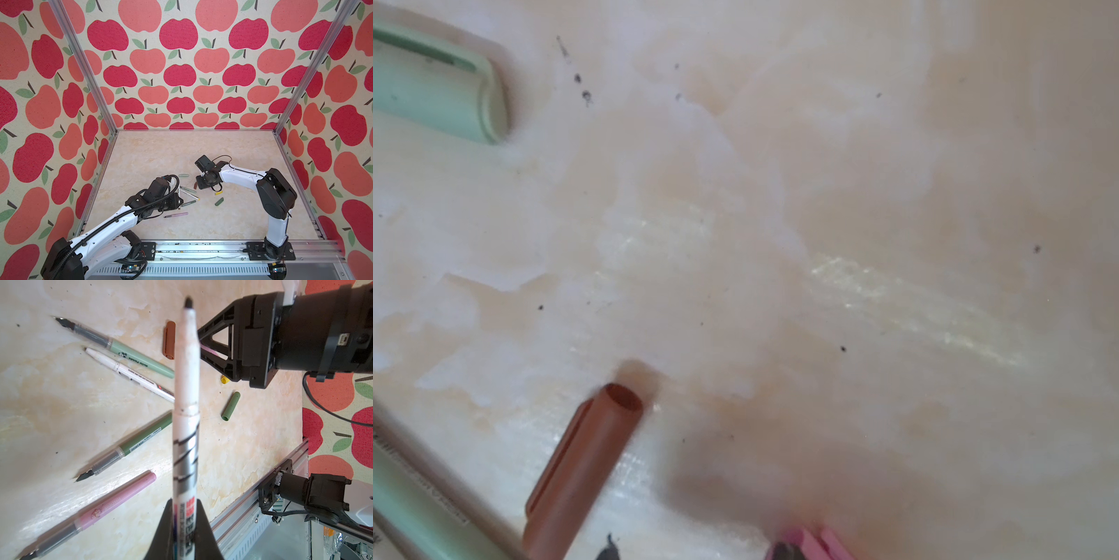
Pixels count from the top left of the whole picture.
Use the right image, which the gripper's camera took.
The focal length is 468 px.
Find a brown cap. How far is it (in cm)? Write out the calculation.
Location: (583, 479)
Edges: (528, 558), (625, 385)
Size in the image = sqrt((625 - 528)^2 + (558 - 385)^2) = 198 px
Actual size ≈ 4.4 cm
Distance = focal length * actual size / size in the image = 468 * 4.4 / 198 = 10.4 cm
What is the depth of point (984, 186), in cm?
9.4
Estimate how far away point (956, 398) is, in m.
0.100
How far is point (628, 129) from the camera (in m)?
0.102
